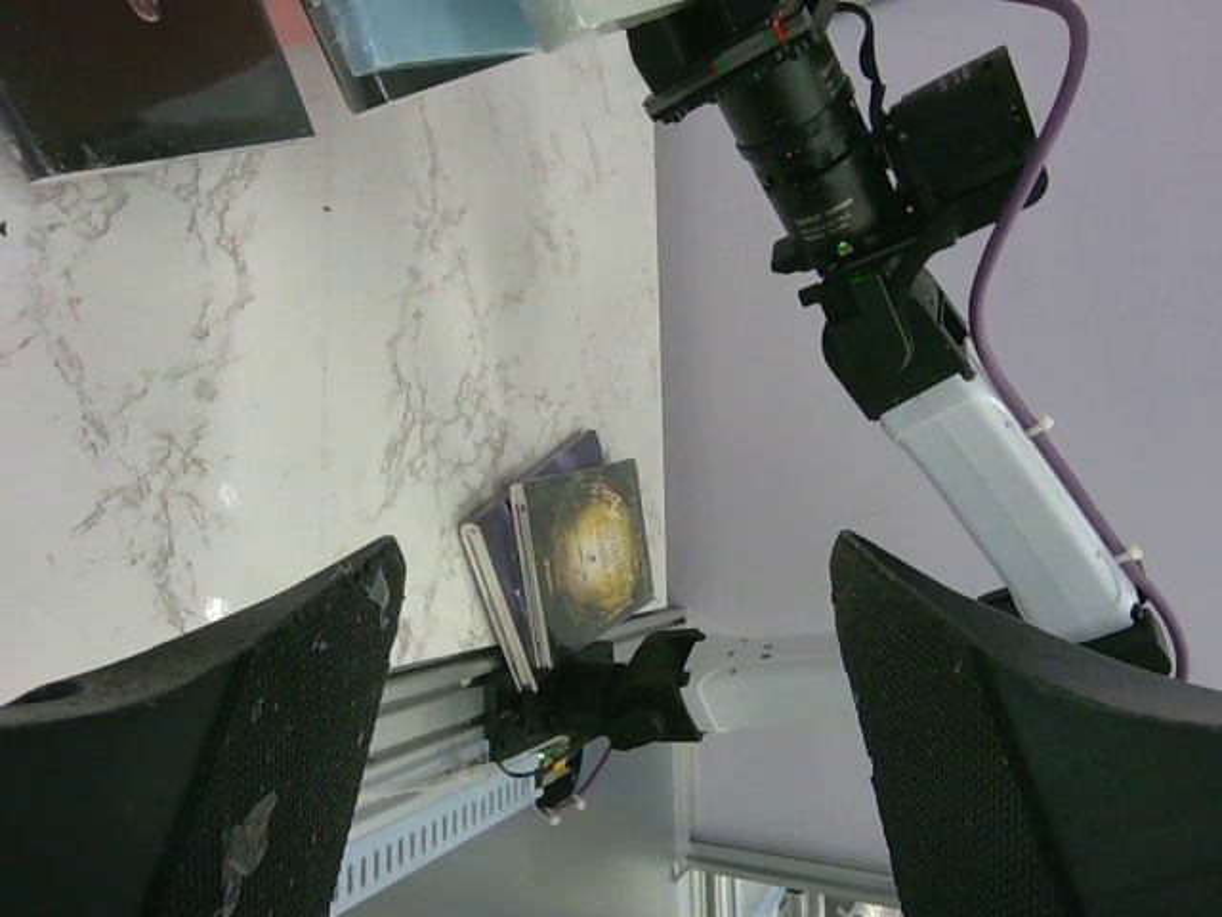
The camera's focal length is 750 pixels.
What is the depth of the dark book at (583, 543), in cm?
66.4
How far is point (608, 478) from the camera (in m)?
0.714
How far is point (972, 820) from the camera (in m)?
0.088
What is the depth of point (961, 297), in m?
0.811
